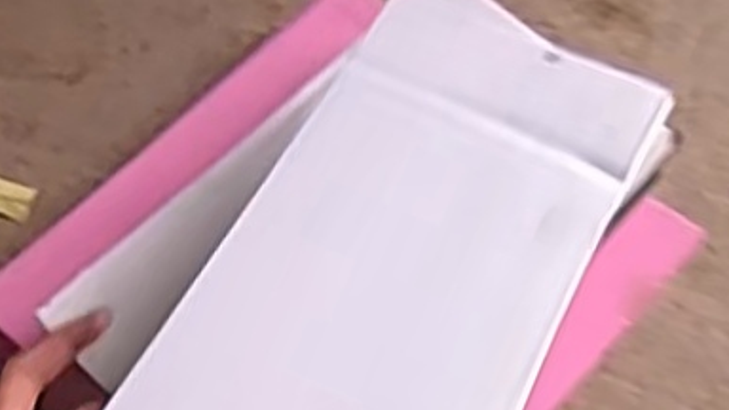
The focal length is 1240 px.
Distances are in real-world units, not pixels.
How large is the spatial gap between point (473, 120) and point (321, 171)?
73 mm

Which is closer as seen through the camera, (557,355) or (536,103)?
(536,103)

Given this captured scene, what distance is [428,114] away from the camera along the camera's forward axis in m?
0.55

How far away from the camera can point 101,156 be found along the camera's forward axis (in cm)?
71.4

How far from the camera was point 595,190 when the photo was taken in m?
0.53

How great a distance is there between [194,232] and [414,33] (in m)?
0.14

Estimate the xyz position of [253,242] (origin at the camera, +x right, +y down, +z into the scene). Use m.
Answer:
(-0.045, 0.015, 0.502)

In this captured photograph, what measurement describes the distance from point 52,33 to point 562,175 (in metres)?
0.36

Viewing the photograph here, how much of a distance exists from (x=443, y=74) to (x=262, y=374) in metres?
0.16

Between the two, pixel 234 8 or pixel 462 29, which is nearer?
pixel 462 29

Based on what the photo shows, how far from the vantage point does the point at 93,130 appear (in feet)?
2.37

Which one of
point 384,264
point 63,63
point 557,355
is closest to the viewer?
point 384,264

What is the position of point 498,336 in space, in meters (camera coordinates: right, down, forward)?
(0.053, 0.052, 0.493)

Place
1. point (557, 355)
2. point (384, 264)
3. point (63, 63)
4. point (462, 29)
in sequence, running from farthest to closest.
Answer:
point (63, 63) → point (557, 355) → point (462, 29) → point (384, 264)

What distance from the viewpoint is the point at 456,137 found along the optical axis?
54.0 centimetres

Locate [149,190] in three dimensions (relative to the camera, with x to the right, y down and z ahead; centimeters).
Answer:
(-11.0, -0.7, 63.2)

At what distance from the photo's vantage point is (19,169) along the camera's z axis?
0.70m

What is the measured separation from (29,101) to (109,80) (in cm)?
4.8

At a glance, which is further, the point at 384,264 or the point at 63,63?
the point at 63,63

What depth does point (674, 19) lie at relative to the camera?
2.635ft

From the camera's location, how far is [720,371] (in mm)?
684

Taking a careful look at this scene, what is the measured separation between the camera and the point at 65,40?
74.8cm

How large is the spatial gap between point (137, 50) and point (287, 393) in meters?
0.34
